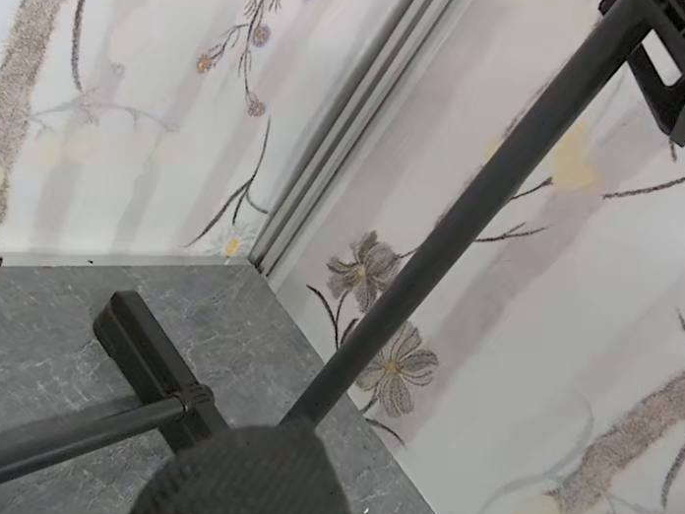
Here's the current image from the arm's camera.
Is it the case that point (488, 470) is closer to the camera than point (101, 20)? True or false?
false
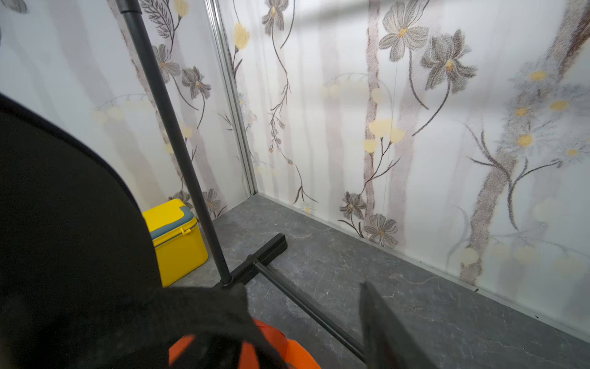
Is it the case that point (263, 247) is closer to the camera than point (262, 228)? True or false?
true
